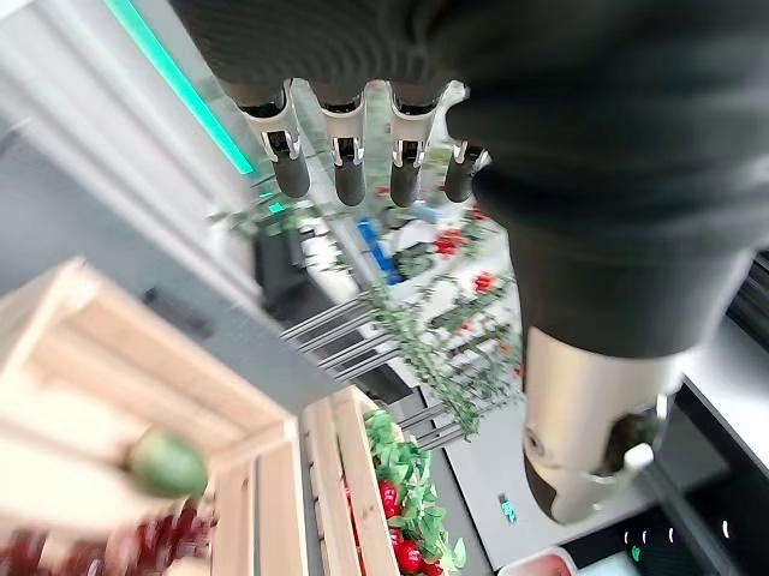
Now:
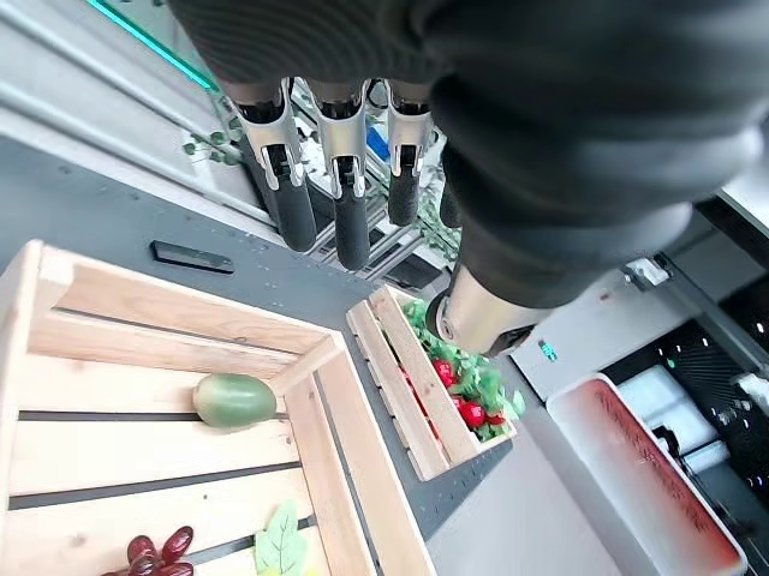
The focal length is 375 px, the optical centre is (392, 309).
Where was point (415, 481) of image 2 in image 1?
out of view
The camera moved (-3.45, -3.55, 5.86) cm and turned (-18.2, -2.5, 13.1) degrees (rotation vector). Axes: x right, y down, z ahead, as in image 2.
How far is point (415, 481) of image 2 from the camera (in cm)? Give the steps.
Match in image 1: out of view, so can't triangulate
Estimated depth ≈ 64.0 cm
